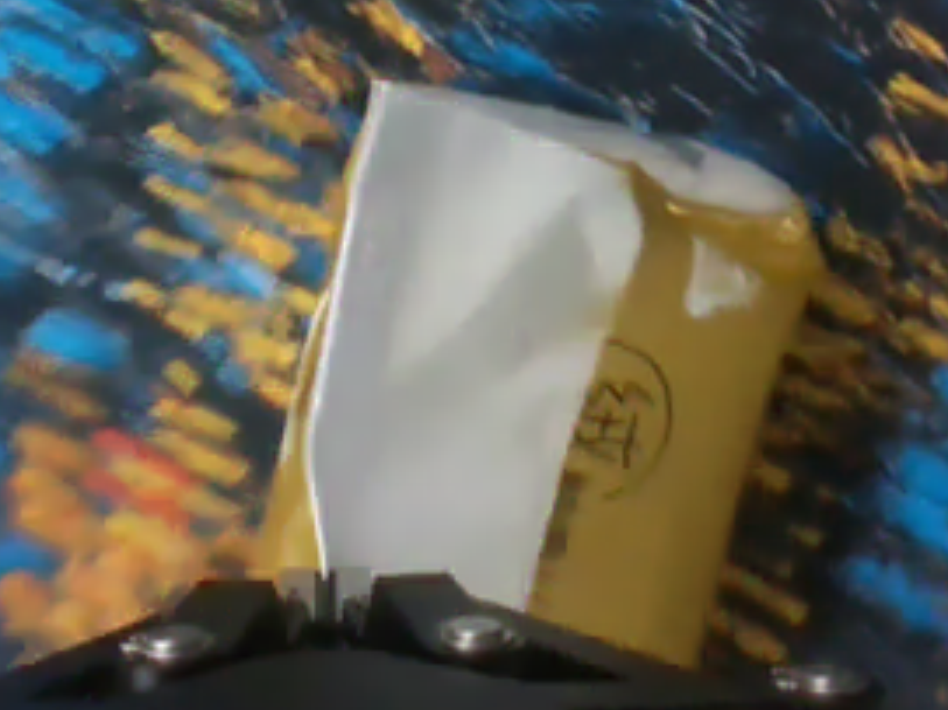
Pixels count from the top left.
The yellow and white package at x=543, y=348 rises 78 mm from the table.
